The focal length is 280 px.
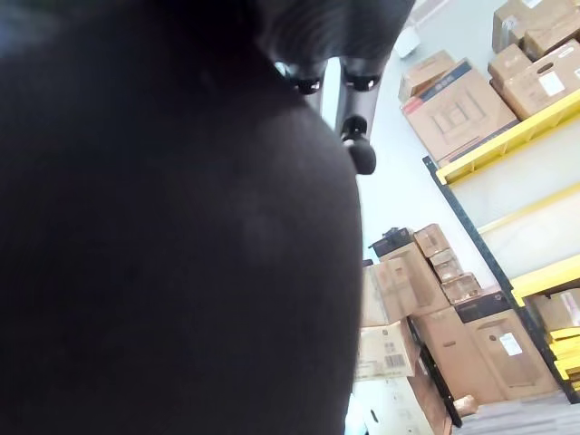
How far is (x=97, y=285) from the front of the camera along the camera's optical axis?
0.144ft

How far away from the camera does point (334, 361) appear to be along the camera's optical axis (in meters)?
0.06

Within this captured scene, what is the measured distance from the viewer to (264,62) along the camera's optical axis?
0.197 feet

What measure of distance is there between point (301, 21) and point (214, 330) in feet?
0.21

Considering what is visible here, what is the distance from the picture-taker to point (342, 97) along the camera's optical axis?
0.340 ft

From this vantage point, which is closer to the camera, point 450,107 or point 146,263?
point 146,263

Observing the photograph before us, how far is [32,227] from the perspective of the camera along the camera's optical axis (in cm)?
4.3

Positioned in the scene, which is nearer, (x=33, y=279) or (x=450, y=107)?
(x=33, y=279)

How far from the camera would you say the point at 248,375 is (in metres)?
0.05

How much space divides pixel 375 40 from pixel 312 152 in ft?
0.12

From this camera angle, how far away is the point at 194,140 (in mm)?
51

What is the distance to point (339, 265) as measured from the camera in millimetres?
65

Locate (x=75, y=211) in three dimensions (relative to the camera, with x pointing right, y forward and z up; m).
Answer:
(-0.031, 0.044, 0.003)

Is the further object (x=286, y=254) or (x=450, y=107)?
(x=450, y=107)

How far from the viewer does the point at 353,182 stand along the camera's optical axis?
0.07 m

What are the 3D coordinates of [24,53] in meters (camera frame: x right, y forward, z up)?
(-0.039, 0.043, 0.028)

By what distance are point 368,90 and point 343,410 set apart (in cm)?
9.5

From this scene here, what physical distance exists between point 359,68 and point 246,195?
0.06 m

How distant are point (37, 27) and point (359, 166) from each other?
0.10 m

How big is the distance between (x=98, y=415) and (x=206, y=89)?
56 mm

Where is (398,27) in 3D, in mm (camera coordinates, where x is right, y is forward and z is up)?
(30, 71, 51)
